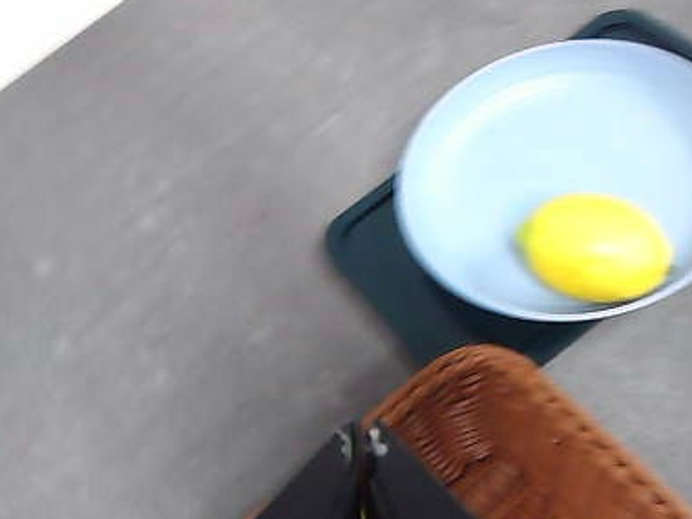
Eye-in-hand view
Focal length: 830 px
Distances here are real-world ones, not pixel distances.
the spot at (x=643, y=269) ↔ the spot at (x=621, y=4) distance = 9.9 inches
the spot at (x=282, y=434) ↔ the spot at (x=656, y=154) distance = 11.3 inches
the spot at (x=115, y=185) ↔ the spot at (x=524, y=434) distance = 15.0 inches
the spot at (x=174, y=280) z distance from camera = 22.8 inches
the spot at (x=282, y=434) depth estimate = 19.4 inches
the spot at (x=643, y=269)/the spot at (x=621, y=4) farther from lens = the spot at (x=621, y=4)
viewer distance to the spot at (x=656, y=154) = 20.1 inches
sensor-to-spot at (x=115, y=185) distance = 25.3 inches
